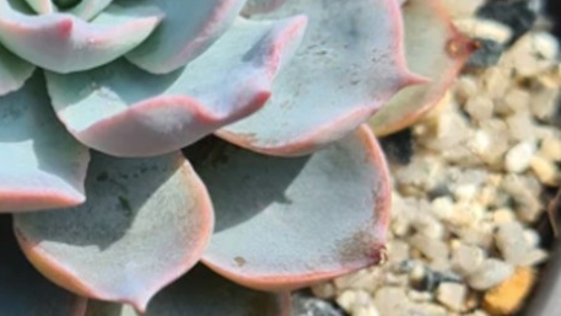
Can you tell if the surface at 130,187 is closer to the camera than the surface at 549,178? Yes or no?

Yes

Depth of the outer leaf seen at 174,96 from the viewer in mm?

About 195mm

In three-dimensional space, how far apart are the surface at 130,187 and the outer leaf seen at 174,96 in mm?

About 22mm

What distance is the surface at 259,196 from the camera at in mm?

About 222mm

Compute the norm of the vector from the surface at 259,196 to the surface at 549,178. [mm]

About 52mm

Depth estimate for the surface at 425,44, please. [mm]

About 236mm

